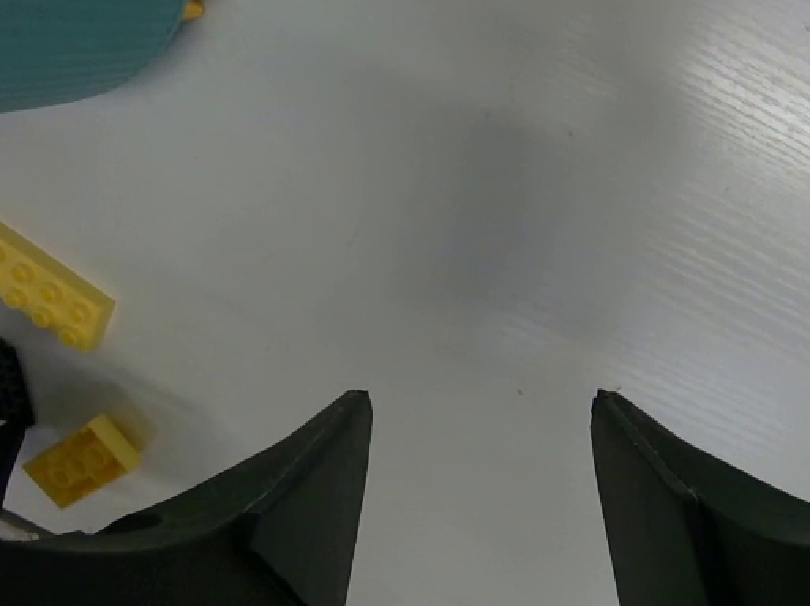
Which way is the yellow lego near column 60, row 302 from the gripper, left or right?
Hmm, left.

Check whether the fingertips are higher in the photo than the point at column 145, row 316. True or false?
False.

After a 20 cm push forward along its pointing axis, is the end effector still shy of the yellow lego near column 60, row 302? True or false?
false

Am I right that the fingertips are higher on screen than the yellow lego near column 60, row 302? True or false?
False.

